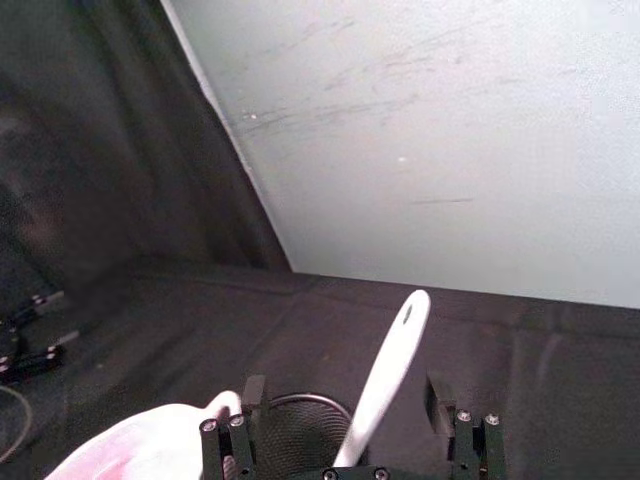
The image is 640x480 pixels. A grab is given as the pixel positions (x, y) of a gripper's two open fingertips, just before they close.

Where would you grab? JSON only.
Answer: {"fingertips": [[357, 365], [447, 395]]}

